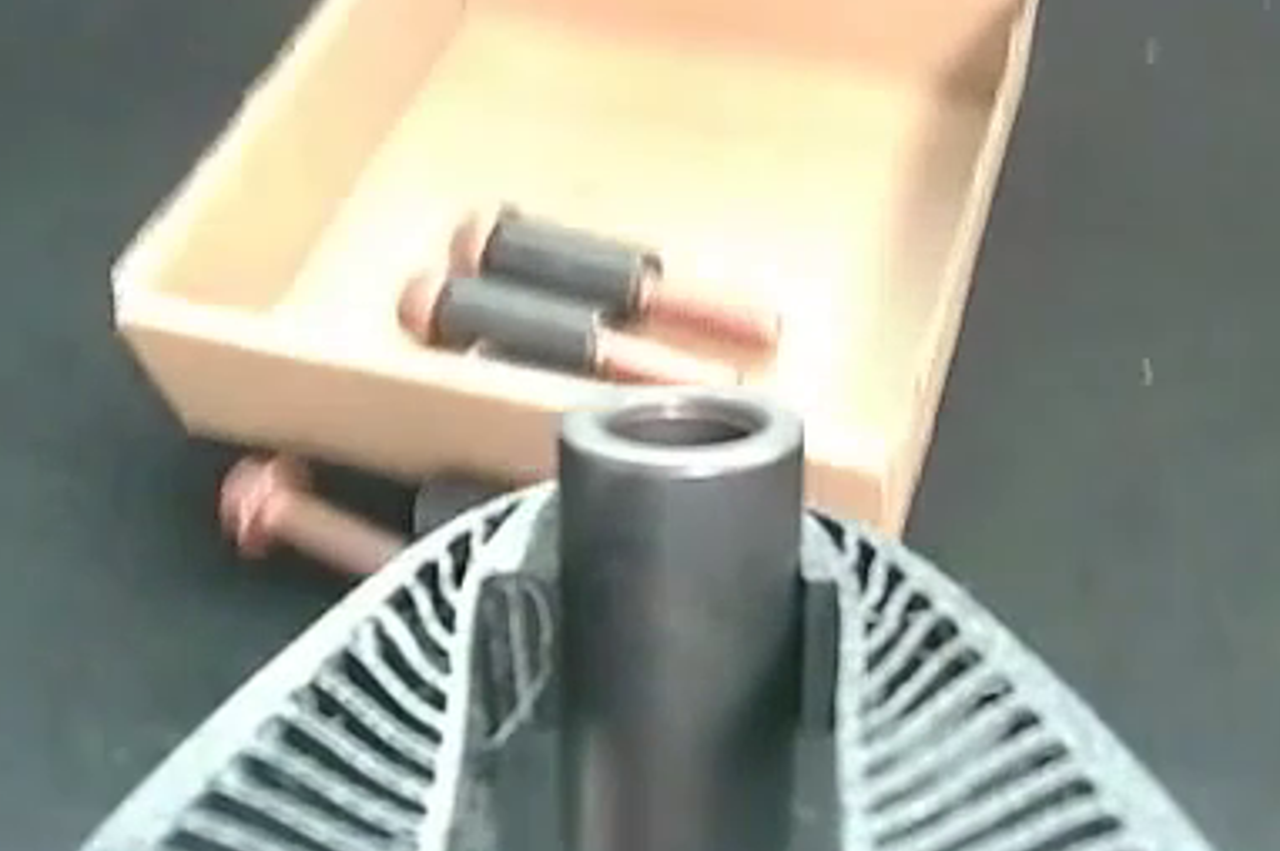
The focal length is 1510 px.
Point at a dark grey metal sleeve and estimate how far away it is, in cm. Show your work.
Pixel: (517, 323)
Edge pixels: (441, 303), (594, 342)
Apparent size = √((594 − 441)² + (342 − 303)²) = 158 px
Actual size ≈ 3.4 cm
Depth = focal length × actual size / apparent size = 1510 × 3.4 / 158 = 32.5 cm
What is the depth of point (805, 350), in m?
0.33
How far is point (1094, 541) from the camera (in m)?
0.30
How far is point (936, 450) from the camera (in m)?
0.31
